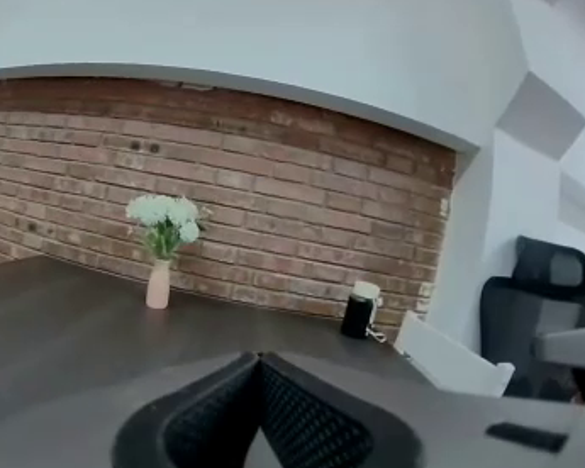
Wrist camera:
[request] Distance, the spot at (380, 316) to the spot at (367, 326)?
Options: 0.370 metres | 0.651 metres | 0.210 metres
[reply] 0.210 metres
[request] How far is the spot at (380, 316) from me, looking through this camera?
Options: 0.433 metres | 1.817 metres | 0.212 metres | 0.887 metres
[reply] 0.887 metres
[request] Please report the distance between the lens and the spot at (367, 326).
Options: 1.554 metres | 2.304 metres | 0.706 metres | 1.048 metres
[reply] 0.706 metres
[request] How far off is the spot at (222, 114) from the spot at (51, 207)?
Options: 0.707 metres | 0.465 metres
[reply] 0.707 metres
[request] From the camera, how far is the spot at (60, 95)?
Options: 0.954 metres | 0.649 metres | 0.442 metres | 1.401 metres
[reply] 0.649 metres
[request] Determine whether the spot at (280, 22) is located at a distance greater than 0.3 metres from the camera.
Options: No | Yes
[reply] Yes
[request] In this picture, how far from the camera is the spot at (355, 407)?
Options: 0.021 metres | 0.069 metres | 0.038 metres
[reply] 0.069 metres
